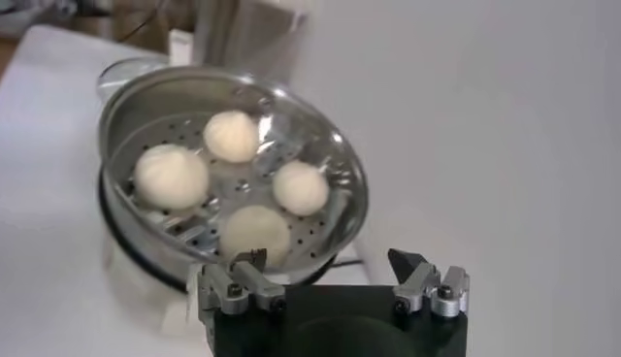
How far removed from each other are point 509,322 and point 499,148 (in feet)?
0.68

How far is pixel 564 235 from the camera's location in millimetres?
330

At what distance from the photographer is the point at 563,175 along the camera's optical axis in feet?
1.09

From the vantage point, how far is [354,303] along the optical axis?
6.10 inches

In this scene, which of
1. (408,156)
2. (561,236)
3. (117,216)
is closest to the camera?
(117,216)

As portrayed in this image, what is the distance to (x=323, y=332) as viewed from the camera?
13.5cm

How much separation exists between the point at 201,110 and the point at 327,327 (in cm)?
32.2

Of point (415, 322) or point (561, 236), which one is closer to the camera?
point (415, 322)

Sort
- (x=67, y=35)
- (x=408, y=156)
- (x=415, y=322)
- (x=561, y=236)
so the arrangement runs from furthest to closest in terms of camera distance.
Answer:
(x=67, y=35), (x=408, y=156), (x=561, y=236), (x=415, y=322)

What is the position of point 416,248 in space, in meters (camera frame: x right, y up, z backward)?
(0.165, -0.107, -0.517)

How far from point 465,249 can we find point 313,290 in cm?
34.3

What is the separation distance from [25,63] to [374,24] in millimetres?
648

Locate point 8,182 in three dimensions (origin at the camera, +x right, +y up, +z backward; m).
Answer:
(-0.411, -0.001, -0.430)

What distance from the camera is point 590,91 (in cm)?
31.5

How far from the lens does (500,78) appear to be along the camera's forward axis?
40.1cm

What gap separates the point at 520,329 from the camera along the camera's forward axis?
1.194 ft

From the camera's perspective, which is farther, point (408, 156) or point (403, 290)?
point (408, 156)

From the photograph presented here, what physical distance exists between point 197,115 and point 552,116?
0.40m

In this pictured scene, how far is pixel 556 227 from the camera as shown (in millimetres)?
336

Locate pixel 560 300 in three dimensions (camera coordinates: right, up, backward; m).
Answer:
(0.255, -0.122, -0.330)

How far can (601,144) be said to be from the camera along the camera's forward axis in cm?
30.6

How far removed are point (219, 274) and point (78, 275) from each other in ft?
1.11

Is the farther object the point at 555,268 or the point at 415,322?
the point at 555,268
